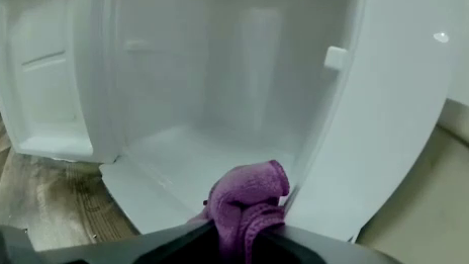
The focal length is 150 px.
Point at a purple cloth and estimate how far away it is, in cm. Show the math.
Pixel: (243, 207)
Opposite edges: (214, 184), (273, 225)
Apparent size = √((273 − 214)² + (225 − 184)²) = 72 px
Physical size ≈ 4.6 cm
Depth = focal length × physical size / apparent size = 150 × 4.6 / 72 = 9.6 cm
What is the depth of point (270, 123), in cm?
23.9
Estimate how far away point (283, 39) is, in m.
0.184
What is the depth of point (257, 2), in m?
0.176
